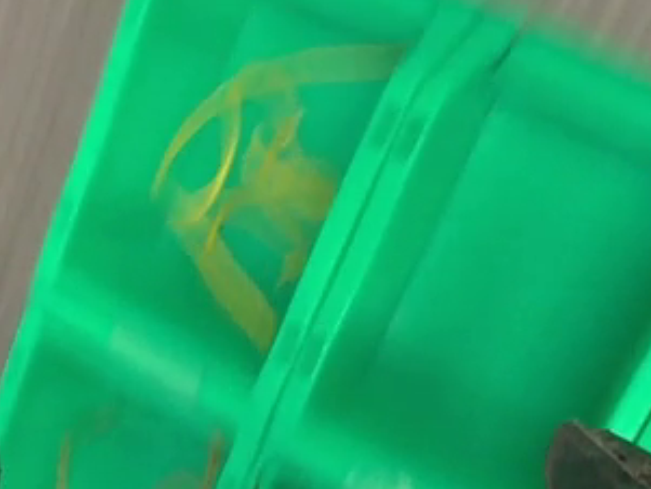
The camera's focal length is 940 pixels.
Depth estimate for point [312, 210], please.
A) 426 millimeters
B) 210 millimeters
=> A
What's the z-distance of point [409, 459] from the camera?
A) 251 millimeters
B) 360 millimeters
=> B
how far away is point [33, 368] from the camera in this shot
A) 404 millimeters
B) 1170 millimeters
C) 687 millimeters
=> A
